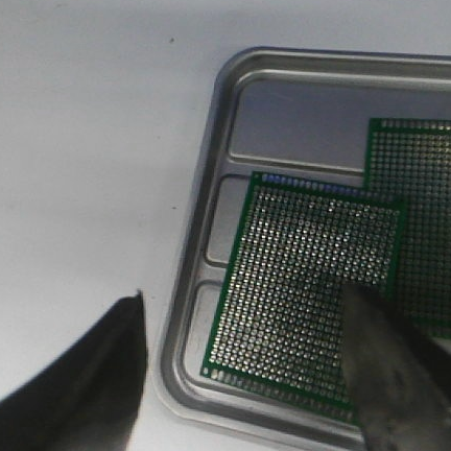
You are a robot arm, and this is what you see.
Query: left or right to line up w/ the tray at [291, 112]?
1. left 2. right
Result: 2
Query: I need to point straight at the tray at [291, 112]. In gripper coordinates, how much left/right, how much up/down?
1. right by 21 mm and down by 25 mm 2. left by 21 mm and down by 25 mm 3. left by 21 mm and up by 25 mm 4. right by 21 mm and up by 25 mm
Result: 4
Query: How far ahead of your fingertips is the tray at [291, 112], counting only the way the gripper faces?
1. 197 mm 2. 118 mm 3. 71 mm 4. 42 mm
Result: 2
